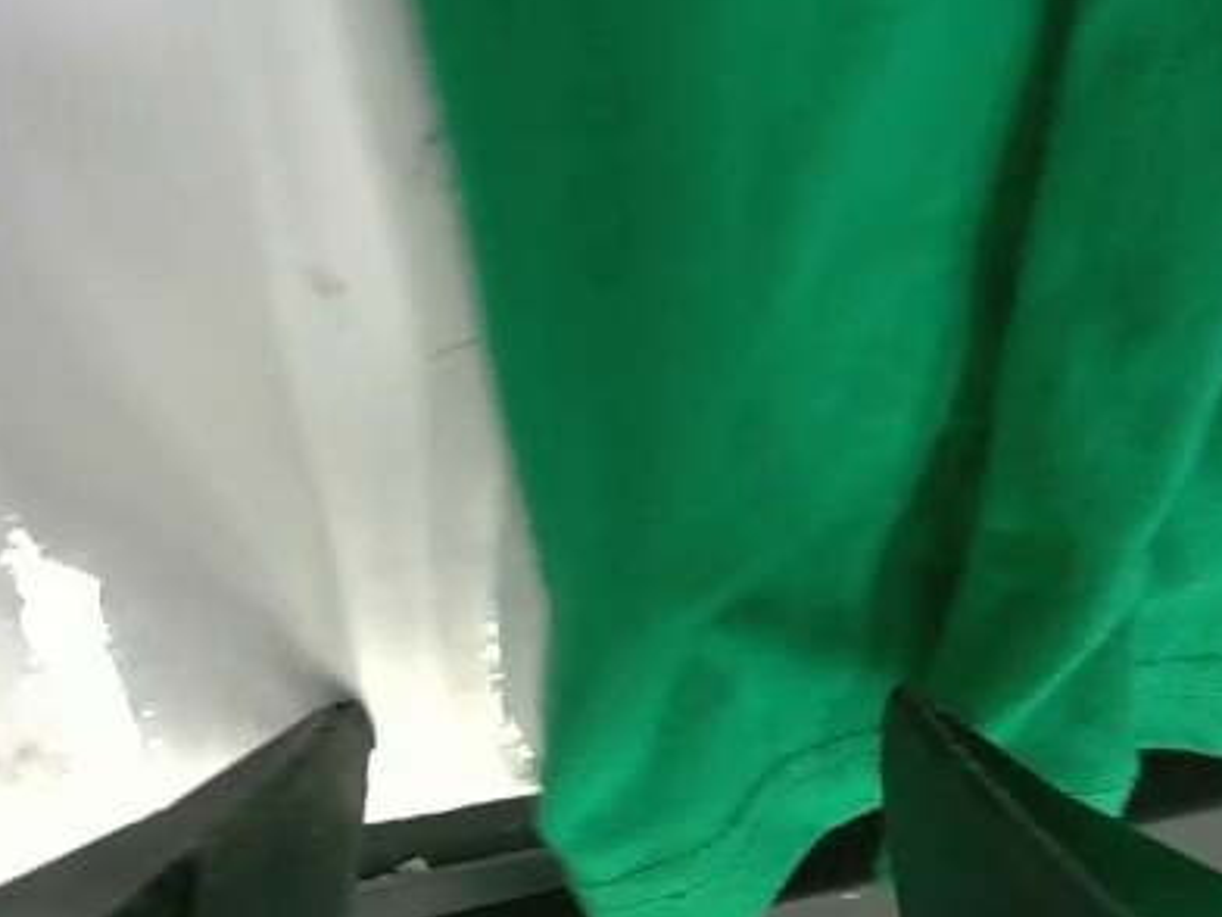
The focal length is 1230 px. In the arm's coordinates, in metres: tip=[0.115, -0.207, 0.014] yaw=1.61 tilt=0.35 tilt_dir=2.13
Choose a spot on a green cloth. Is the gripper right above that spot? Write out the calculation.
Green cloth: pixel (1042, 247)
Going straight down, the gripper lands at: (612, 724)
Gap right in the image: about 0.046 m
Gap up in the image: about 0.056 m
Image right, in the arm's axes = (cos(yaw), sin(yaw)) = (cos(1.61), sin(1.61)) = (-0.039, 0.999)
Image up, in the arm's axes = (-sin(yaw), cos(yaw)) = (-0.999, -0.039)
Move = gap right * image right + gap up * image up = 0.046 * (-0.039, 0.999) + 0.056 * (-0.999, -0.039) = (-0.058, 0.044) m
Target = tip + move = (0.115, -0.207) + (-0.058, 0.044) = (0.057, -0.163) m
Length of the move = sqrt((-0.058)^2 + 0.044^2) = 0.073 m
Lined up (within 0.02 m)? 0.073 >= 0.02, so no
